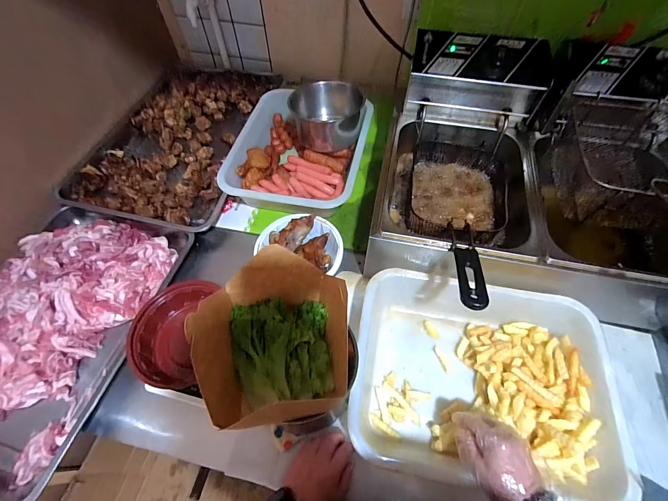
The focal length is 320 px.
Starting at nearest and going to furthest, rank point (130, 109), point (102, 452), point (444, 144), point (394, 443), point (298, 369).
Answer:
point (298, 369)
point (394, 443)
point (444, 144)
point (130, 109)
point (102, 452)

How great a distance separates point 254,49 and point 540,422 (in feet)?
3.794

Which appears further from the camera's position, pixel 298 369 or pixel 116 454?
pixel 116 454

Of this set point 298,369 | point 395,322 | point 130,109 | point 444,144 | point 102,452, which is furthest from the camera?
point 102,452

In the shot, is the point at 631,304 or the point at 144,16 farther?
the point at 144,16

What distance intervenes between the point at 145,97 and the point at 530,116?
0.968m

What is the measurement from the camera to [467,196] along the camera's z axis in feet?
2.148

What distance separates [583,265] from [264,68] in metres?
1.008

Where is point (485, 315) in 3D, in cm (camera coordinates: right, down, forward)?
(29.2, 12.6, 60.9)

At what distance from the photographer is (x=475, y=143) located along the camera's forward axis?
687 millimetres

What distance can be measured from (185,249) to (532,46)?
0.788m

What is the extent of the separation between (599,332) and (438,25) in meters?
0.691

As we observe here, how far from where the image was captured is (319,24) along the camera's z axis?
0.889 metres

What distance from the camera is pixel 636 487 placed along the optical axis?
39.4 centimetres

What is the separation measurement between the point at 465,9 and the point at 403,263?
577mm

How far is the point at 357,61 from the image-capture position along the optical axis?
0.912m

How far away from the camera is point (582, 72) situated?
58.2 centimetres

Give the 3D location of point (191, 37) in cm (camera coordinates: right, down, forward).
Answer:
(-44.0, -65.6, 97.8)

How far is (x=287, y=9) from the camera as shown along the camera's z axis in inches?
34.67

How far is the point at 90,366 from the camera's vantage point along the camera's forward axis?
562 mm

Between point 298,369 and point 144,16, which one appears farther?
point 144,16

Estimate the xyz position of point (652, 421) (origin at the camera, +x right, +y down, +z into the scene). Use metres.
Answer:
(0.521, 0.281, 0.518)

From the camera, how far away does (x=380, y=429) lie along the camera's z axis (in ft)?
1.654
